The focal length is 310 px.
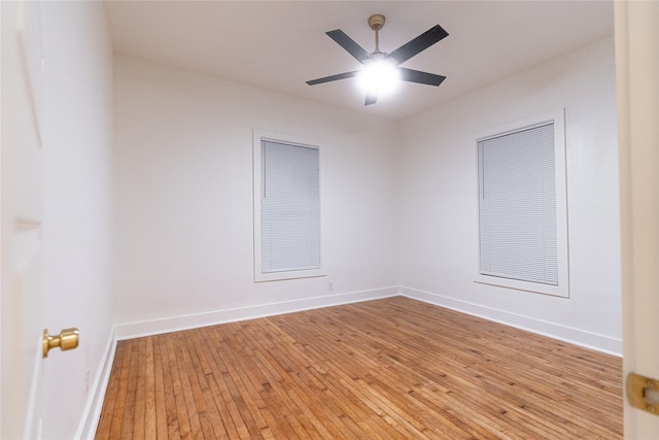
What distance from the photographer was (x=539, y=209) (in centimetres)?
334

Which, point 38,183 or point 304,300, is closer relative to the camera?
point 38,183

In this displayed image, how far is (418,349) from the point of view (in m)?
2.84

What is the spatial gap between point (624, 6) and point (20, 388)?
1004mm

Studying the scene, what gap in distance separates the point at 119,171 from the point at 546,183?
14.6 ft

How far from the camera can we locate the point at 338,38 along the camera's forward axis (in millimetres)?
2262

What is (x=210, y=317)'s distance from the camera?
3539 millimetres

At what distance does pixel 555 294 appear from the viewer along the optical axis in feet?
10.4

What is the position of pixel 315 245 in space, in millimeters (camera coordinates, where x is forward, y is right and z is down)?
(4316, -195, 361)

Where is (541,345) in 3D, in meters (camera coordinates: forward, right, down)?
(2.94, 2.02, 1.20)

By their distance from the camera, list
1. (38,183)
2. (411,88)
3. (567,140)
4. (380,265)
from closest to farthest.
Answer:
(38,183)
(567,140)
(411,88)
(380,265)

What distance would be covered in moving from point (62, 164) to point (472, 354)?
3124mm

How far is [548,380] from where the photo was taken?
2.28 meters

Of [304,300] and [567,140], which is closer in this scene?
[567,140]

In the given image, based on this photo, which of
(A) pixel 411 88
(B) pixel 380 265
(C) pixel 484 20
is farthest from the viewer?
(B) pixel 380 265

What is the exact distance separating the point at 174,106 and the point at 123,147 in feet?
2.31

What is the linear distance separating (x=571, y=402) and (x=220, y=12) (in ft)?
12.6

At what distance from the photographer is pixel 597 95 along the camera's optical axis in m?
2.88

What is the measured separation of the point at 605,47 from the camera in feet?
9.27

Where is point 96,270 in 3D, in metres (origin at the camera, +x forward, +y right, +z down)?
(2.04, -1.54, 0.33)

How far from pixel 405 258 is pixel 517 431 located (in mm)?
3301

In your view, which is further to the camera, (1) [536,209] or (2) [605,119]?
(1) [536,209]

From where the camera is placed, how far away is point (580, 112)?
3004 millimetres
